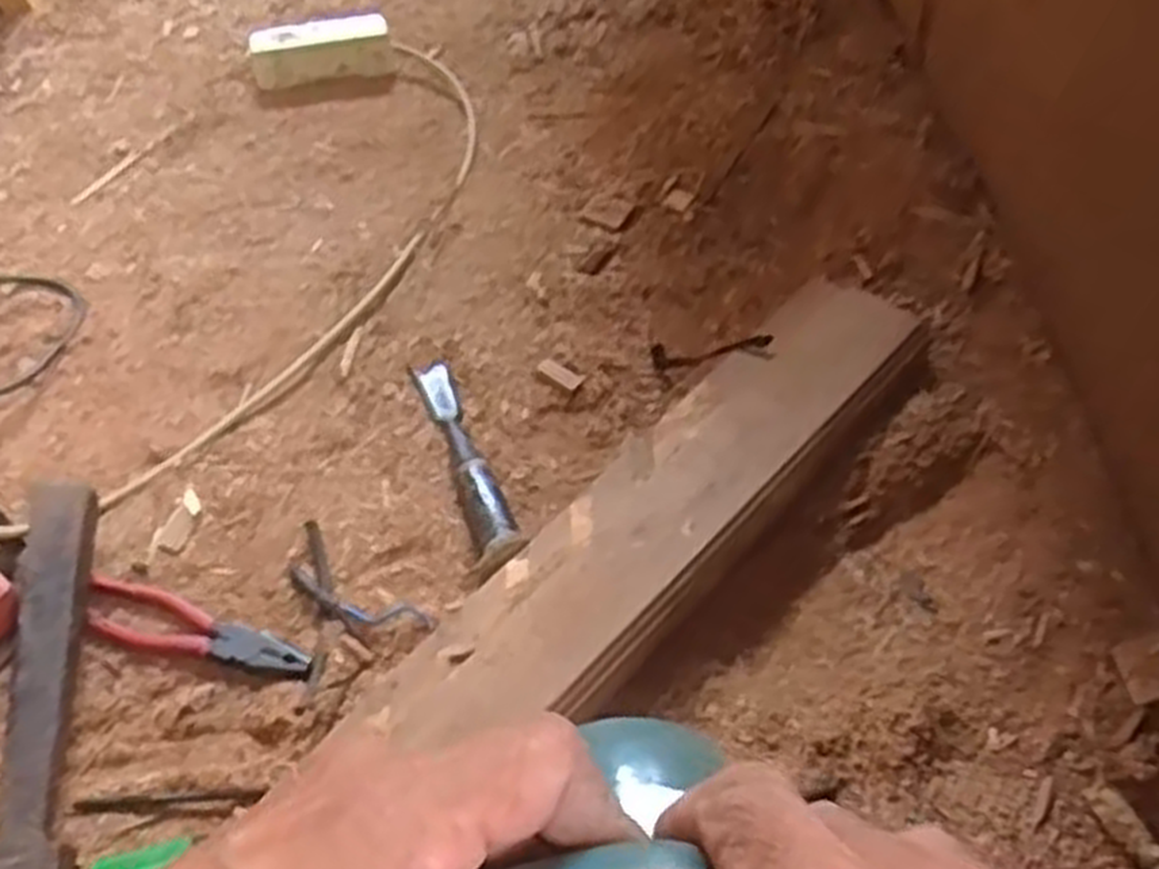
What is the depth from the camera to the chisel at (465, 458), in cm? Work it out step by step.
Edges: (436, 362), (503, 564)
Physical size across the line of sight ≈ 17.2 cm
Size in the image = √((503 − 436)² + (564 − 362)²) = 213 px
Focal length ≈ 1090 px
Distance from the camera = focal length × physical size / size in the image = 1090 × 17.2 / 213 = 88.0 cm
